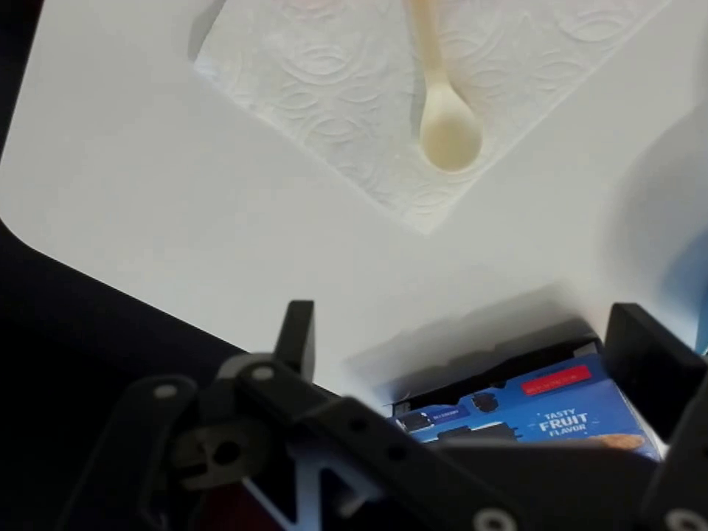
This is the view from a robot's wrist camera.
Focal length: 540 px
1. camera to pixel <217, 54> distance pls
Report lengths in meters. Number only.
0.314
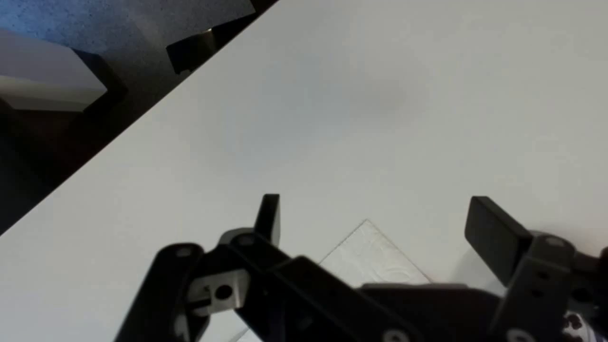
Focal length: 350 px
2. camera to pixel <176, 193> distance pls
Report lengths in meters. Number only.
0.318
